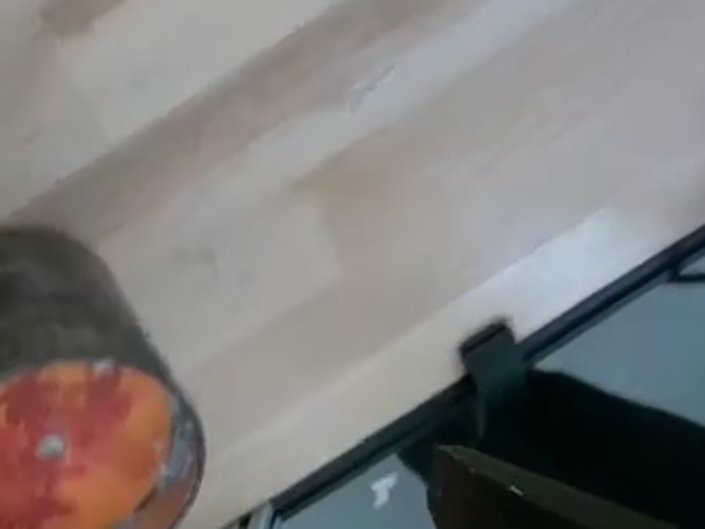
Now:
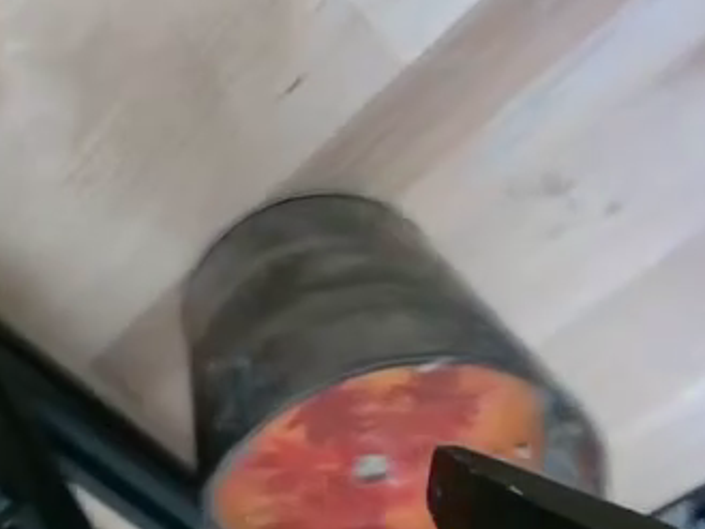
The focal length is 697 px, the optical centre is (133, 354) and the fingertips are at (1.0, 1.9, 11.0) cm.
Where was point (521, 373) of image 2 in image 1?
[164, 383]
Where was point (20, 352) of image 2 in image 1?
out of view
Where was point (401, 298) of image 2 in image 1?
[90, 317]
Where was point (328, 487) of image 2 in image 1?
[18, 459]
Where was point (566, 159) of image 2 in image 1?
[214, 239]
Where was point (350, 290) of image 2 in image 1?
[53, 305]
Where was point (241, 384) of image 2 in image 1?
out of view
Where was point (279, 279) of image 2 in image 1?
out of view
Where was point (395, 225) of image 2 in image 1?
[93, 264]
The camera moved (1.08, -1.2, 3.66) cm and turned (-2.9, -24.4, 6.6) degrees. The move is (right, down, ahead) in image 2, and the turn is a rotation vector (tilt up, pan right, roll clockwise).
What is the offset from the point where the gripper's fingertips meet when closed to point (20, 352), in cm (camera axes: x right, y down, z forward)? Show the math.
Same point in image 1: out of view, so can't triangulate
Estimated depth ≈ 21.4 cm
Right of the camera = (x - centre x) · depth / focal length = (20 - 133) · 21.4 / 697 = -3.5 cm
Down from the camera = (y - centre y) · depth / focal length = (352 - 354) · 21.4 / 697 = -0.1 cm
From the fingertips = (right, down, depth) - fingertips = (-3.5, -0.1, 21.4) - (1.0, 1.9, 11.0) = (-4.5, -2.0, 10.4) cm
Is that point where the fingertips would close? no
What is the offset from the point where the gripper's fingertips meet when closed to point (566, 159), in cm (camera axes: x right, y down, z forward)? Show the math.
Same point in image 1: (214, 239)
Lens distortion: small, but the shift is too small to rely on once the turn is undone
Estimated depth ≈ 19.1 cm
Right of the camera = (x - centre x) · depth / focal length = (566 - 133) · 19.1 / 697 = 11.9 cm
Down from the camera = (y - centre y) · depth / focal length = (159 - 354) · 19.1 / 697 = -5.3 cm
From the fingertips = (right, down, depth) - fingertips = (11.9, -5.3, 19.1) - (1.0, 1.9, 11.0) = (10.9, -7.2, 8.1) cm
Is that point where the fingertips would close? no
